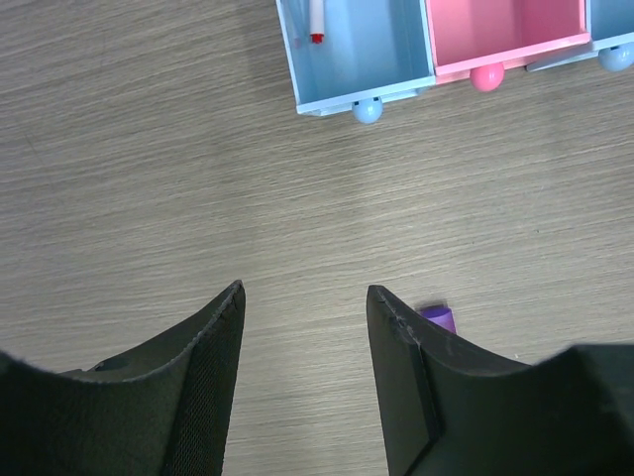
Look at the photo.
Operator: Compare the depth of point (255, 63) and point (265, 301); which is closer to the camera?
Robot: Point (255, 63)
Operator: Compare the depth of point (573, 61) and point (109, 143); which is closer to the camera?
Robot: Point (573, 61)
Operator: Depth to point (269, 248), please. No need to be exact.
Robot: 31 centimeters
